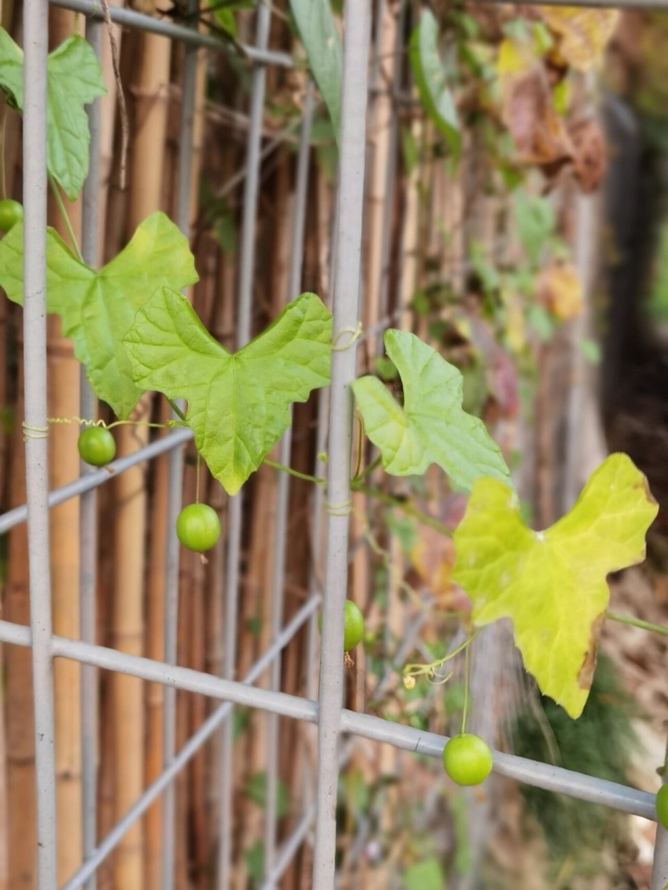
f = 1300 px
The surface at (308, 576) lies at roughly 0.657 m from the camera.
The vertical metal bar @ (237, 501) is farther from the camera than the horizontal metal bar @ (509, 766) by 0.203 m.
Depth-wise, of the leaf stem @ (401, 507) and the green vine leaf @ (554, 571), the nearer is the green vine leaf.
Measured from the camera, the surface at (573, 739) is 0.538 m away.
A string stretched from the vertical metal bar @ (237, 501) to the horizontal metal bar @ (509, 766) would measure 0.228 m.
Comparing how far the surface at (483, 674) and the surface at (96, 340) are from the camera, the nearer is the surface at (96, 340).
